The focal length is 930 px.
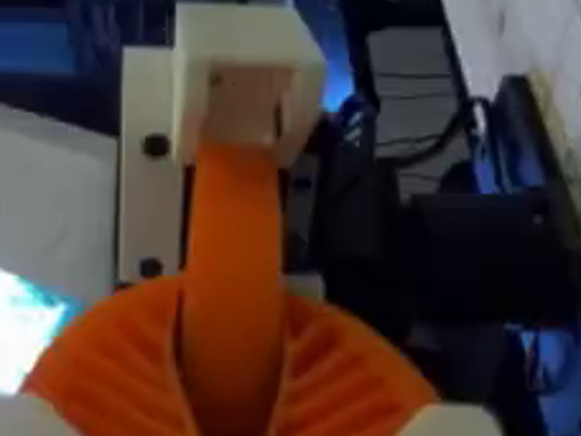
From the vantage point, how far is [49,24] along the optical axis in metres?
3.95

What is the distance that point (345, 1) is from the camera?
44.73 inches

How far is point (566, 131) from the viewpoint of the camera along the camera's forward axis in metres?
0.46

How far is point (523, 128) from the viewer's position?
0.49 m

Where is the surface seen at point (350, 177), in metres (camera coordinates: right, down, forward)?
(0.026, -0.018, 0.425)

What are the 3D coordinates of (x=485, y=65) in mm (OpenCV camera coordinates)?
(116, -92, 579)

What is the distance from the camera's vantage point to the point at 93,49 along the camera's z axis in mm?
2305

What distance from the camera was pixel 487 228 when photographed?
0.45 metres

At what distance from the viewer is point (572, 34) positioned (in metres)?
0.46

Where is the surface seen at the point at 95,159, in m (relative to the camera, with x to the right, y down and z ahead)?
(-0.066, -0.020, 0.309)

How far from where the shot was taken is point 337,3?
1.14m

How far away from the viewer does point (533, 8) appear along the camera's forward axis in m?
0.51
